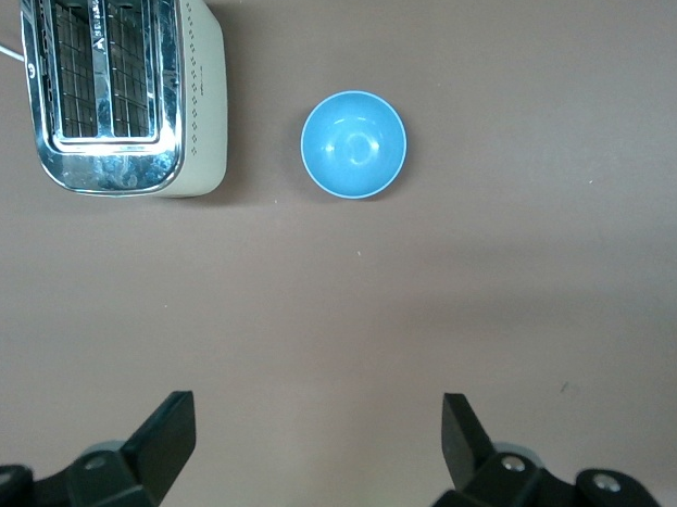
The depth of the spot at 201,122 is 472 mm.
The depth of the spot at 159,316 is 628 mm.
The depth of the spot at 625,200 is 589 mm.
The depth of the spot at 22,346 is 639 mm.
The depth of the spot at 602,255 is 600 mm.
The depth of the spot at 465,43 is 570 mm.
